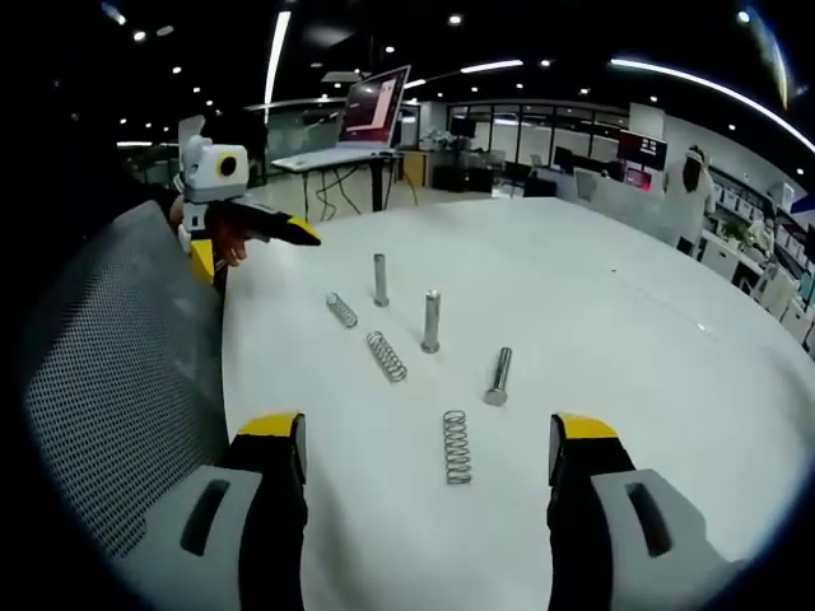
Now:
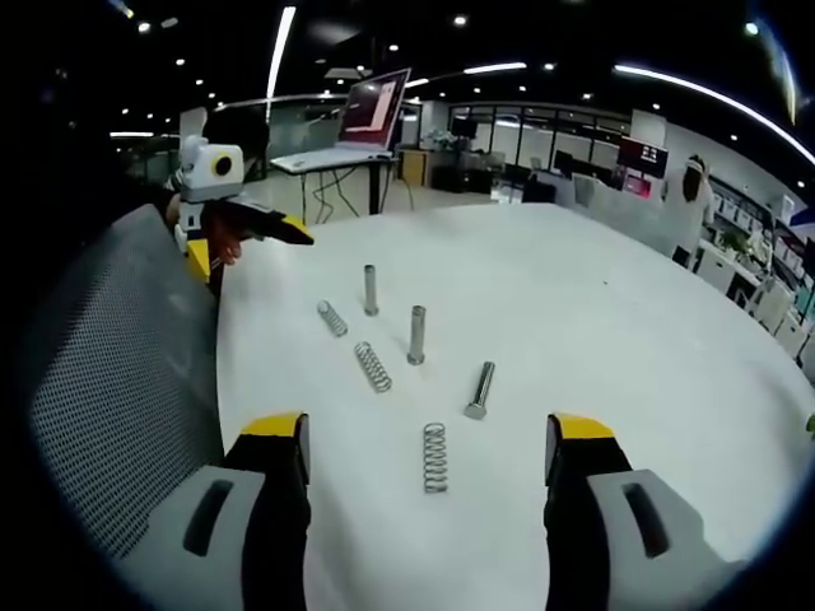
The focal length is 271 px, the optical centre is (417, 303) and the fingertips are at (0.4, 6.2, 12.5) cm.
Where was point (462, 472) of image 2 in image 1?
[484, 461]
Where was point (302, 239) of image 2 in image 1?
[308, 240]
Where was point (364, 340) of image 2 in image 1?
[376, 330]
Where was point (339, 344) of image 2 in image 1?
[349, 335]
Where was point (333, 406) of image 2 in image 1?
[344, 398]
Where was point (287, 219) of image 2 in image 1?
[292, 220]
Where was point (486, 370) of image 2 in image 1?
[503, 355]
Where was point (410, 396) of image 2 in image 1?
[426, 384]
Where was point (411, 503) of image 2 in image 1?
[429, 496]
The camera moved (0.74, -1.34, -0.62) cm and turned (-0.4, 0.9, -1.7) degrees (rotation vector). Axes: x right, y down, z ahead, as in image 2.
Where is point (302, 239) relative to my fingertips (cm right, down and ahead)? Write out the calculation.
Same point in image 1: (308, 240)
Lens distortion: small
Corrected for the turn = (308, 240) rotated by (0.4, -0.9, 1.7) degrees = (305, 234)
Disparity in y = 234 - 239 = -5 px, too small to triangulate
Depth ≈ 27.5 cm
Right of the camera ≈ -12.7 cm
Down from the camera ≈ -7.1 cm
From the fingertips = (right, down, depth) - fingertips = (-12.7, -7.1, 27.5) - (0.4, 6.2, 12.5) = (-13.1, -13.3, 15.0) cm
Between the fingers? no
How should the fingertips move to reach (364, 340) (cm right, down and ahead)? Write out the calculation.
Same point in image 1: (376, 330)
Lens distortion: small
Corrected for the turn = (376, 330) rotated by (0.4, -0.9, 1.7) degrees = (371, 327)
Disparity in y = 327 - 340 = -13 px
Pixels from centre = 327 - 303 = 24 px
Depth = (focal length × move down - pixels from centre × move ahead) / disparity = (271 × (-1.34) - 24 × (-0.62)) / (-13) = (-363.14 - (-14.88)) / (-13) = -348.26 / (-13) = 26.8 cm
Right of the camera = (x - centre x) × depth / focal length = (364 - 417) × 26.8 / 271 = -5.2 cm
Down from the camera = (y - centre y) × depth / focal length = (340 - 303) × 26.8 / 271 = 3.7 cm
From the fingertips = (right, down, depth) - fingertips = (-5.2, 3.7, 26.8) - (0.4, 6.2, 12.5) = (-5.6, -2.5, 14.3) cm
Between the fingers? no
